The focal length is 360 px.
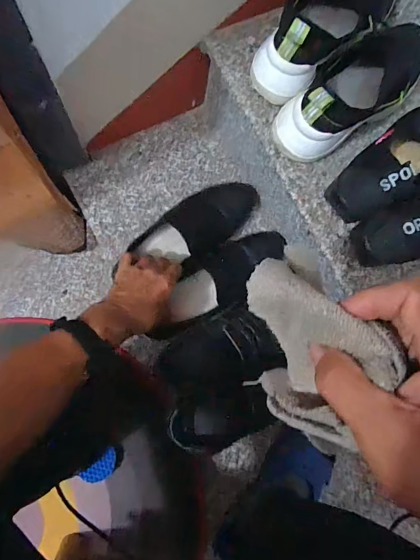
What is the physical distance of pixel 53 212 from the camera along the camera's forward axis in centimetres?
75.8

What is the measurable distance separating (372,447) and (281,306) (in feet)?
0.277

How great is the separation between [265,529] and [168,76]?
2.469 feet

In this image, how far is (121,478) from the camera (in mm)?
708

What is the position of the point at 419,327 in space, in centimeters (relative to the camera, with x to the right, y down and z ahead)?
(10.2, 2.3, 17.5)

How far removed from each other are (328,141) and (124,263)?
0.314 metres

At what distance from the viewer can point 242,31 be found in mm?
515

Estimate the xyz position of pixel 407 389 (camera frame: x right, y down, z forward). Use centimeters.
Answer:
(9.8, 5.4, 17.8)

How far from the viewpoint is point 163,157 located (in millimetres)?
653

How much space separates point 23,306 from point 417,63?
78.6 centimetres

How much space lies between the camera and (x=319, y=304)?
0.653 ft

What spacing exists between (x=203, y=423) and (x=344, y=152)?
457mm

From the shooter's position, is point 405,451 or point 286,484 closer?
point 405,451

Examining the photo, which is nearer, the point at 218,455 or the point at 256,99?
the point at 256,99

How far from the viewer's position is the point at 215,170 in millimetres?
664

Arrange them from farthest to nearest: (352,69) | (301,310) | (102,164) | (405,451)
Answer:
(102,164)
(352,69)
(301,310)
(405,451)

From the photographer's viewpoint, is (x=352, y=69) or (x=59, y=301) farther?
(x=59, y=301)

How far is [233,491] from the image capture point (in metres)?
0.580

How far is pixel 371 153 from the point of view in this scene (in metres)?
0.438

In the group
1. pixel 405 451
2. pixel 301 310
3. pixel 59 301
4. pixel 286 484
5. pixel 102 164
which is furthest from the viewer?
pixel 59 301

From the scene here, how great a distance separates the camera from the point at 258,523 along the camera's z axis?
55.9cm

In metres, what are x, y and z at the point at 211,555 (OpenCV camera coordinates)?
(0.002, 0.417, 0.551)

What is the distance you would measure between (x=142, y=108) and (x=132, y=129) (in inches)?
1.63
